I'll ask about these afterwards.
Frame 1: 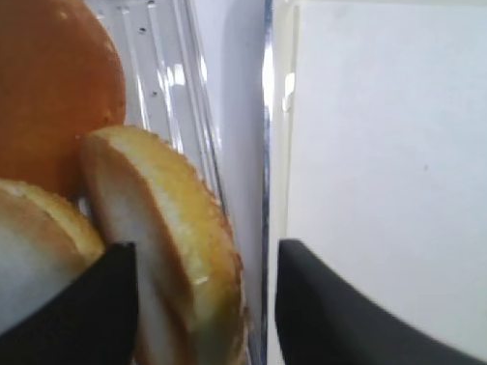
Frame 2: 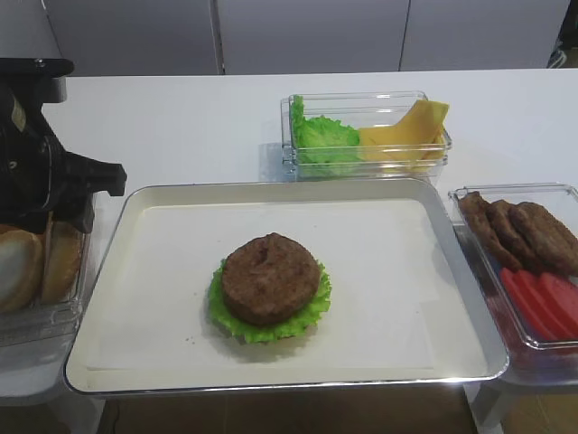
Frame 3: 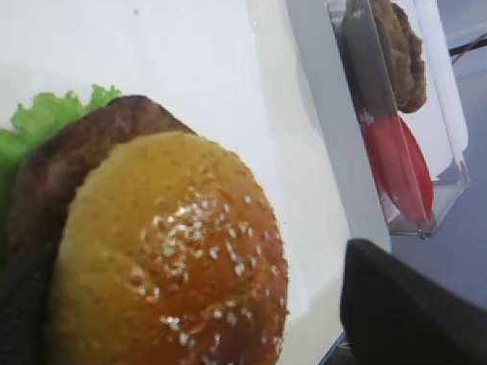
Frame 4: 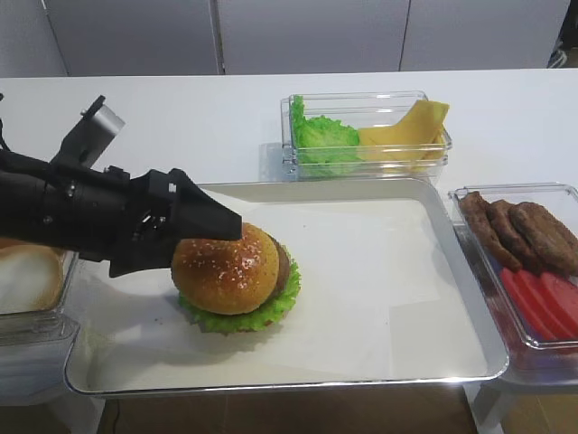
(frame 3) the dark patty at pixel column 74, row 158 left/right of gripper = Left
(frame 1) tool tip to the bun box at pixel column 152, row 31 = 12.7 cm
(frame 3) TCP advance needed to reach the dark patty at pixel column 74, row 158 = 3.1 cm
